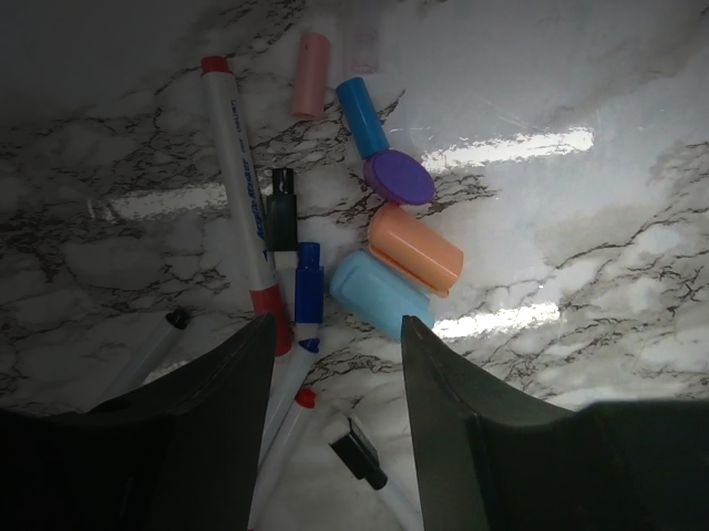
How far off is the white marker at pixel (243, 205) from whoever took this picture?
17.4cm

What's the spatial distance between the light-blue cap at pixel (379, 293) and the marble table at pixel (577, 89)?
12.3cm

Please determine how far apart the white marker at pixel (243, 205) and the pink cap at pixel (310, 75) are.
5.7cm

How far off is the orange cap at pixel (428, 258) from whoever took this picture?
17.1cm

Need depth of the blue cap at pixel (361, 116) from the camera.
17.0cm

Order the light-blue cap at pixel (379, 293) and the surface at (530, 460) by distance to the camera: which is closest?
The surface at (530, 460)

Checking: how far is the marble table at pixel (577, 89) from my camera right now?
18.4cm

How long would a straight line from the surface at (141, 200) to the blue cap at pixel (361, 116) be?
9.8cm

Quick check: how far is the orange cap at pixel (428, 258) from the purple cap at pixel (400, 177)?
3.5cm

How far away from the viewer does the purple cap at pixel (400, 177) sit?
15.6cm

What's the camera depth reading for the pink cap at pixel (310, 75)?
16.7cm

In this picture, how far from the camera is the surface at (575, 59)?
18.2cm

